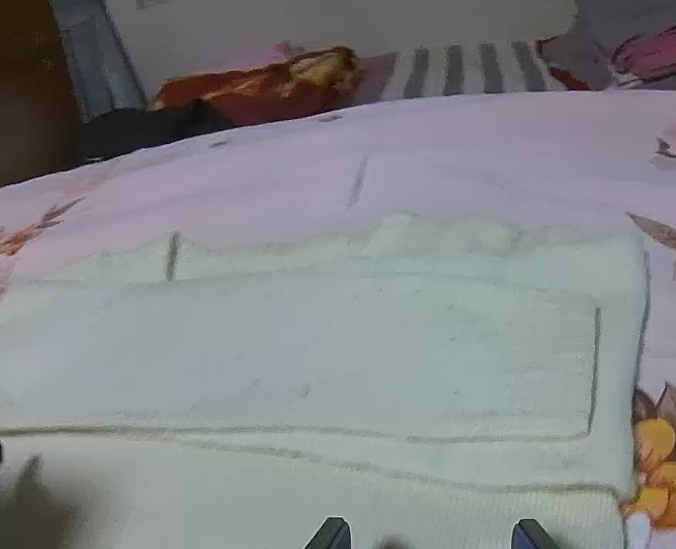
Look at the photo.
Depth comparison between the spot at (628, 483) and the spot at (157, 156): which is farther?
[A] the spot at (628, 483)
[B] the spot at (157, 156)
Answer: B
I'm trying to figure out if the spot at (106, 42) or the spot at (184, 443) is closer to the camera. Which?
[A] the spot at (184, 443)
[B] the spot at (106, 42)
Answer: A
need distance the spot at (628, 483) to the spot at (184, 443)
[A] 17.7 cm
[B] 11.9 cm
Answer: A
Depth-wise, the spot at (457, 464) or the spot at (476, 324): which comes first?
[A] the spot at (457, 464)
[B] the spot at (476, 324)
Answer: A
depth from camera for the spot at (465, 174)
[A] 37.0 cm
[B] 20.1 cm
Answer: A
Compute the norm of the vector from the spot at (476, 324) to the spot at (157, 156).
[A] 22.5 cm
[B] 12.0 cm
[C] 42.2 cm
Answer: C
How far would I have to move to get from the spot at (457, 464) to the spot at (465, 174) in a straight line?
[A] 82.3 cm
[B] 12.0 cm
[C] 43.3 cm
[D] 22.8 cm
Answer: D
